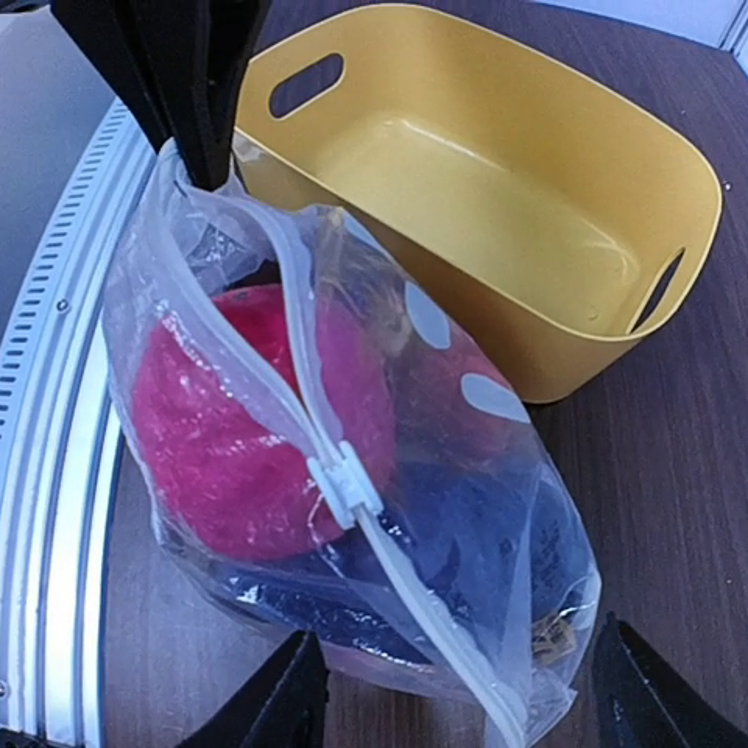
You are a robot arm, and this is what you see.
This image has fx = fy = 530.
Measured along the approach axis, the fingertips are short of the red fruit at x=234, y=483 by 2.9 cm.
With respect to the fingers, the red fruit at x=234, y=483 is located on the left.
